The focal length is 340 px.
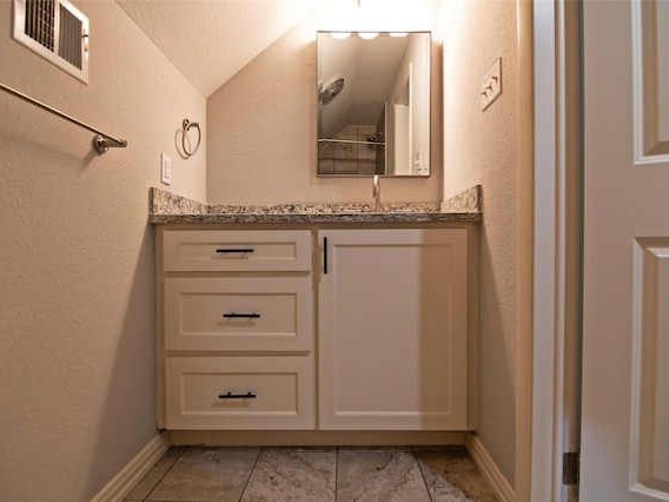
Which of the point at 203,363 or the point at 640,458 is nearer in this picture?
the point at 640,458

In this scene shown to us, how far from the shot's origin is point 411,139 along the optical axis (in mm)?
1775

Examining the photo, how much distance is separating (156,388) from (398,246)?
40.9 inches

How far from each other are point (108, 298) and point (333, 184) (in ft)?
3.75

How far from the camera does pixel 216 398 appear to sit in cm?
128

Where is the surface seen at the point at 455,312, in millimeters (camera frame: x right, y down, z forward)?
(441, 225, 1232)

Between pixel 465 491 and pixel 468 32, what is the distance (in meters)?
1.64

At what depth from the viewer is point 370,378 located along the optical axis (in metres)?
1.25

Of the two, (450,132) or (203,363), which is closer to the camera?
(203,363)

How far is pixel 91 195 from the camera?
0.97 m

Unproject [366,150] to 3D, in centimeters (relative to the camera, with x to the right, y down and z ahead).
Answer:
(17, -53, 179)

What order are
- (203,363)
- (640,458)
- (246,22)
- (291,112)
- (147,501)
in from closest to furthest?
(640,458) < (147,501) < (203,363) < (246,22) < (291,112)

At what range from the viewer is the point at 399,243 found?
1243mm

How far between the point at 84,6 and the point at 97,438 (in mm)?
1180

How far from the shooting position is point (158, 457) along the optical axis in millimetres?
1257

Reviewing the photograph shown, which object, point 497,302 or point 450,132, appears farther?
point 450,132

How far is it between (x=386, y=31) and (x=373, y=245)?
4.05ft

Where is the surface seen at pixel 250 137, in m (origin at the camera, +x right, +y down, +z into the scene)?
(-0.44, -0.60, 1.82)

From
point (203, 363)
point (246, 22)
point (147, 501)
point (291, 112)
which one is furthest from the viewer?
point (291, 112)

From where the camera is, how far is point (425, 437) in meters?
1.30

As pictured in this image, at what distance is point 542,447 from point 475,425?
0.38m

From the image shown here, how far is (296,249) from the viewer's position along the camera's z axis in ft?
4.17

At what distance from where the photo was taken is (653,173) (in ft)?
2.49
